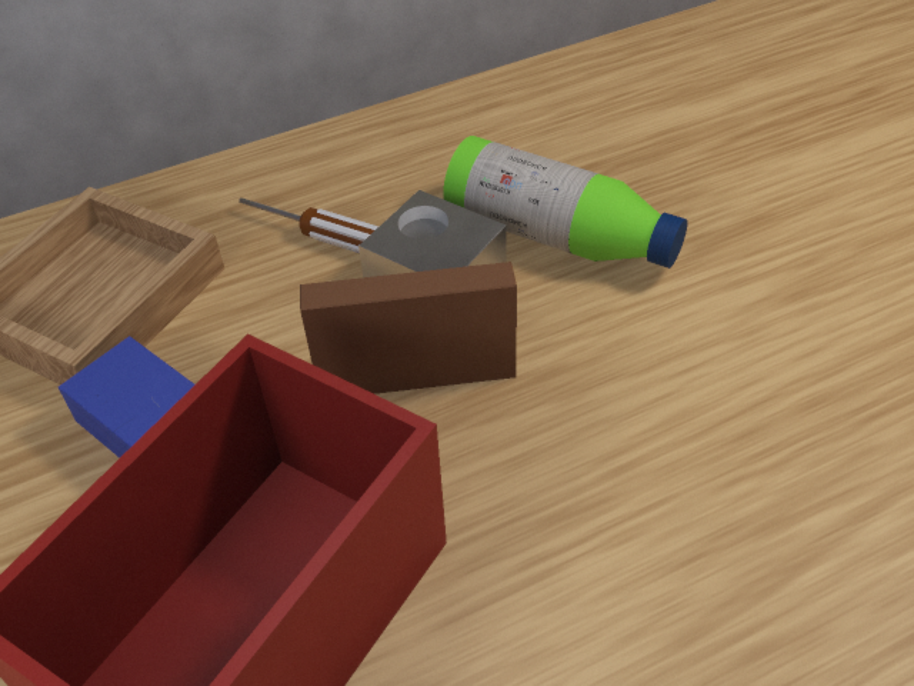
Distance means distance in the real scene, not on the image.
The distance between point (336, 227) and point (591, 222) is 6.1 inches.
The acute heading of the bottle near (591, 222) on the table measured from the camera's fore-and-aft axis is 58°.
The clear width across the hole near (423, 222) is 1.2 inches.
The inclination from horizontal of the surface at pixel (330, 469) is 90°.
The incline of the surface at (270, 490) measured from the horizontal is 0°.
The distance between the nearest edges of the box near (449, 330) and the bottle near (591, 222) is 3.0 inches.
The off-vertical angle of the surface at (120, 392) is 90°.
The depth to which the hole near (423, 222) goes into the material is 0.4 inches.
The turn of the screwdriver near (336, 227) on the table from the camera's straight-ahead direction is 62°.
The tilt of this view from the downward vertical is 43°.
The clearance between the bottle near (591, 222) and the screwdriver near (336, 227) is 1.5 inches.
